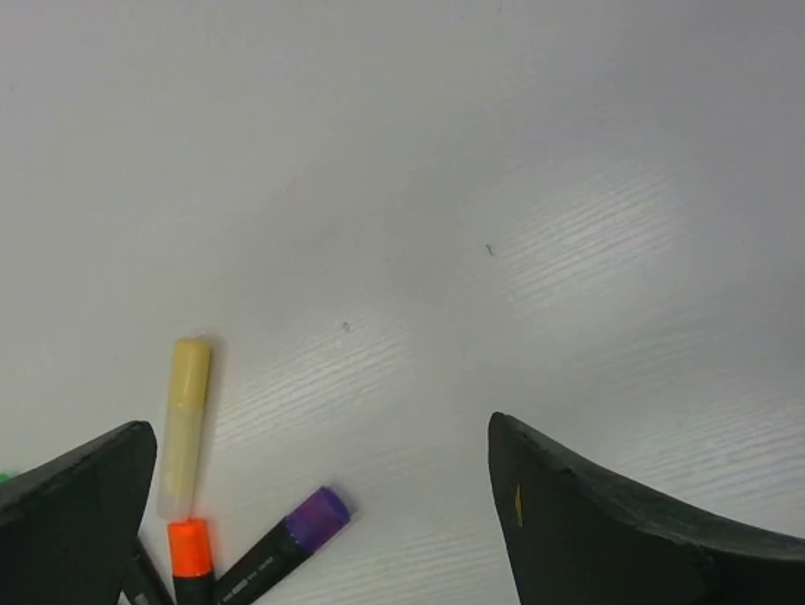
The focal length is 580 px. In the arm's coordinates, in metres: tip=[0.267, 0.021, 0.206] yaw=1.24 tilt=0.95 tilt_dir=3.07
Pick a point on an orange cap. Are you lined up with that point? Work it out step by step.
Orange cap: pixel (189, 547)
Going straight down, the gripper lands at: (444, 399)
Error right in the picture ≈ -0.159 m
Error up in the picture ≈ -0.094 m
Picture right, in the arm's axes = (cos(yaw), sin(yaw)) = (cos(1.24), sin(1.24)) = (0.325, 0.946)
Picture up, in the arm's axes = (-sin(yaw), cos(yaw)) = (-0.946, 0.325)
Move = error right · picture right + error up · picture up = -0.159 · (0.325, 0.946) + (-0.094) · (-0.946, 0.325) = (0.037, -0.181) m
Goal = tip + move = (0.267, 0.021) + (0.037, -0.181) = (0.304, -0.160) m
Length of the move = √(0.037² + (-0.181)²) = 0.185 m
Lined up (within 0.02 m)? 0.185 ≥ 0.02, so no
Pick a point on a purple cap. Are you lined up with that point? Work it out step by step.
Purple cap: pixel (319, 510)
Going straight down, the gripper lands at: (444, 399)
Error right in the picture ≈ -0.069 m
Error up in the picture ≈ -0.063 m
Picture right, in the arm's axes = (cos(yaw), sin(yaw)) = (cos(1.24), sin(1.24)) = (0.325, 0.946)
Picture up, in the arm's axes = (-sin(yaw), cos(yaw)) = (-0.946, 0.325)
Move = error right · picture right + error up · picture up = -0.069 · (0.325, 0.946) + (-0.063) · (-0.946, 0.325) = (0.037, -0.086) m
Goal = tip + move = (0.267, 0.021) + (0.037, -0.086) = (0.304, -0.065) m
Length of the move = √(0.037² + (-0.086)²) = 0.094 m
Lined up (within 0.02 m)? 0.094 ≥ 0.02, so no
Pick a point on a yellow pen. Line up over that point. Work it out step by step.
Yellow pen: pixel (185, 405)
Going straight down, the gripper lands at: (444, 399)
Error right in the picture ≈ -0.157 m
Error up in the picture ≈ -0.003 m
Picture right, in the arm's axes = (cos(yaw), sin(yaw)) = (cos(1.24), sin(1.24)) = (0.325, 0.946)
Picture up, in the arm's axes = (-sin(yaw), cos(yaw)) = (-0.946, 0.325)
Move = error right · picture right + error up · picture up = -0.157 · (0.325, 0.946) + (-0.003) · (-0.946, 0.325) = (-0.048, -0.149) m
Goal = tip + move = (0.267, 0.021) + (-0.048, -0.149) = (0.219, -0.128) m
Length of the move = √((-0.048)² + (-0.149)²) = 0.157 m
Lined up before moving (within 0.02 m)? 0.157 ≥ 0.02, so no
